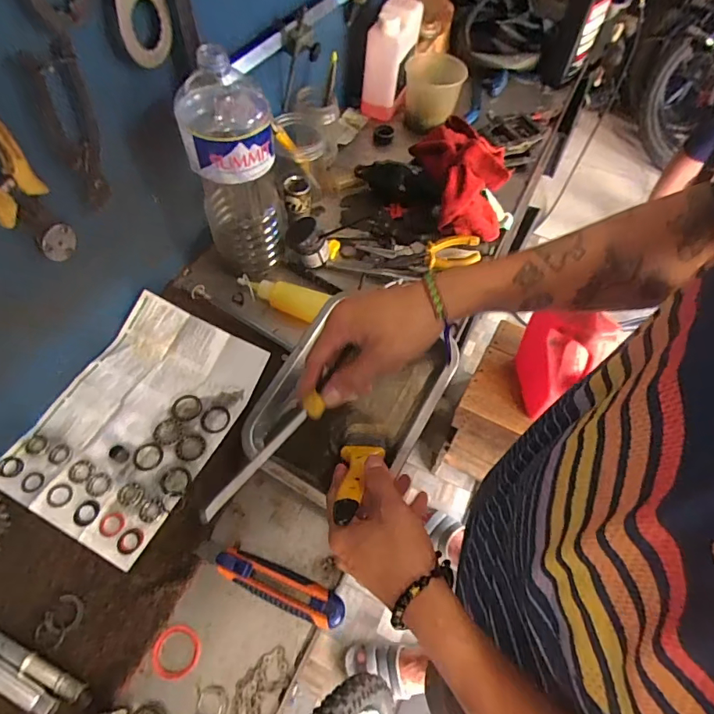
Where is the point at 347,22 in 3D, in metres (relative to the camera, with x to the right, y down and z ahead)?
(-0.017, -0.569, 0.765)

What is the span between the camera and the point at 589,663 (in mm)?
269

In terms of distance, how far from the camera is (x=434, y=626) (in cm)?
32.3

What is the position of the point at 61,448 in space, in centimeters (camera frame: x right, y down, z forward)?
(-35.5, 11.0, 54.0)

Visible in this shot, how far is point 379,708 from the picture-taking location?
89.0 cm

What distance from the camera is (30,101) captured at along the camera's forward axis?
0.395m

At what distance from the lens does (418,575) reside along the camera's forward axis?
34.5 cm

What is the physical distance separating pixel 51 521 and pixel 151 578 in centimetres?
13.5

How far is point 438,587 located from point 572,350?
0.774m

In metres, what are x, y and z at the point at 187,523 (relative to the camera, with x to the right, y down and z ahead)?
(-0.191, 0.188, 0.509)

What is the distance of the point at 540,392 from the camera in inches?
43.44

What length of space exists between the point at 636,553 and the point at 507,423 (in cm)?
92.6

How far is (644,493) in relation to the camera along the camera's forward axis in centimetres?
22.8

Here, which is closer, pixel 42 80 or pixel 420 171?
pixel 42 80

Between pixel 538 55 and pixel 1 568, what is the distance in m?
1.332

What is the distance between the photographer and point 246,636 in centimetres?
46.4

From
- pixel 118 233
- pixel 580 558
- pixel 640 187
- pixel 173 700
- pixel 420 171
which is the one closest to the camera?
pixel 580 558

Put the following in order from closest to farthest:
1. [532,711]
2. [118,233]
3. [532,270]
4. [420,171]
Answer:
[532,711] → [532,270] → [118,233] → [420,171]

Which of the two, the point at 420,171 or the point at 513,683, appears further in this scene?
the point at 420,171

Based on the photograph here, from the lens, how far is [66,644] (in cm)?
44.7

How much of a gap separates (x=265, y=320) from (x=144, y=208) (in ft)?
0.686

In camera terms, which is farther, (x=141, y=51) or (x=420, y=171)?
(x=420, y=171)

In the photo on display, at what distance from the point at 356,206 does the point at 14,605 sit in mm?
711
